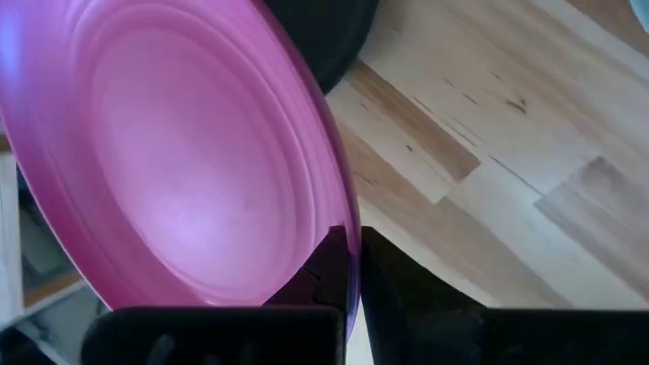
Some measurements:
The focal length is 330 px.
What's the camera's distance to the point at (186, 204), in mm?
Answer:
Around 162 mm.
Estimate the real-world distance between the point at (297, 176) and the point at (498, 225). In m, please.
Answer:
Around 0.161 m.
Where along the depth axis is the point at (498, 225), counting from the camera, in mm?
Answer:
Around 219 mm.
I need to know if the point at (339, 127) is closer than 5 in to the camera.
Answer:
Nope.
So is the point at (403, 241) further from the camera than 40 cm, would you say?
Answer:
Nope.
